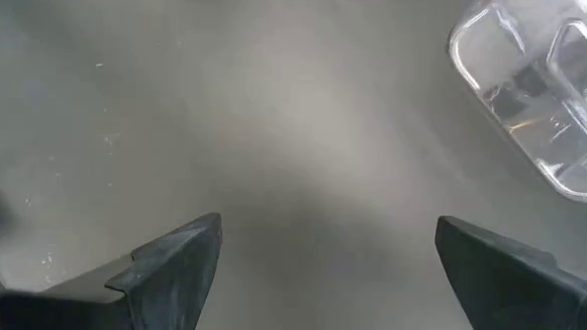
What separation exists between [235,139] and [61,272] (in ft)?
0.466

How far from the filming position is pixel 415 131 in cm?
21.4

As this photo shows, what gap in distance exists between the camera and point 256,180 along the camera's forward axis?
0.700ft

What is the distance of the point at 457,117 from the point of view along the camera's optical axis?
0.703 feet

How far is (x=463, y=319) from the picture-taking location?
8.05 inches

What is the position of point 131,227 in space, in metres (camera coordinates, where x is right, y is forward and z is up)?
(-0.105, 0.212, -0.041)

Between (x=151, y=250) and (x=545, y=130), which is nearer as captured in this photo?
(x=151, y=250)

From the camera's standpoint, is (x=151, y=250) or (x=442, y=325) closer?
(x=151, y=250)

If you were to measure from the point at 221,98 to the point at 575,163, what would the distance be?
0.236 metres

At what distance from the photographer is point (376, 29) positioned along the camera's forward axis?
0.220 meters

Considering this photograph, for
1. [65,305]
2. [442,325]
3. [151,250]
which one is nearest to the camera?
[65,305]

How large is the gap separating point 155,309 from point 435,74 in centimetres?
21.4

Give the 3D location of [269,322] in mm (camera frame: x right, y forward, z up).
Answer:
(-15, 206, -100)

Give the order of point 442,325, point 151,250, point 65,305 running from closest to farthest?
point 65,305
point 151,250
point 442,325

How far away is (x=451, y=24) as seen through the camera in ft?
0.718

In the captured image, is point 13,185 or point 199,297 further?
point 13,185

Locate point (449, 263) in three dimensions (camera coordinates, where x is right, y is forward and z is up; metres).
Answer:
(0.047, 0.098, -0.030)

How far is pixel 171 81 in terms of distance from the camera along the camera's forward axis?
21.9 centimetres

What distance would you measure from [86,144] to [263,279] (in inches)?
5.75

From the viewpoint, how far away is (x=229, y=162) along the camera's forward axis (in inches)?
8.45

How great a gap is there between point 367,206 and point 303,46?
11.4 centimetres

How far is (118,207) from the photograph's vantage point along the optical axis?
214 mm

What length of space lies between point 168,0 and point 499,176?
0.251 meters
